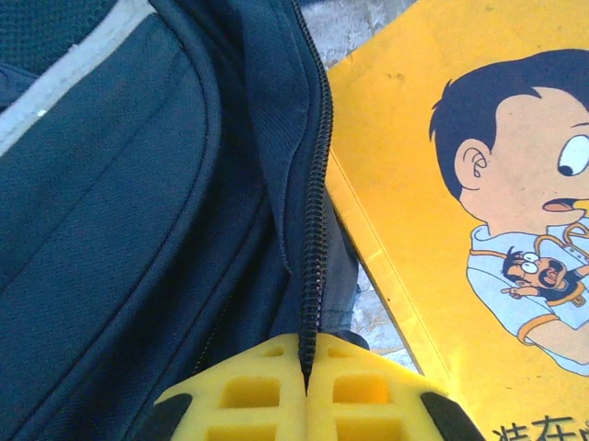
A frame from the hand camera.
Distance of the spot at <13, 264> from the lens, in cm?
12.8 centimeters

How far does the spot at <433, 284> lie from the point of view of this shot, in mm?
132 millimeters

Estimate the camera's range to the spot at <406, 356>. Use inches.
7.9 inches

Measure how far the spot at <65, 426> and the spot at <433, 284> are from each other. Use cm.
14.5 centimeters

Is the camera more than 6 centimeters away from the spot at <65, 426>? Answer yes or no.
yes

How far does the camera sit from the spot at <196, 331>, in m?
0.152 meters

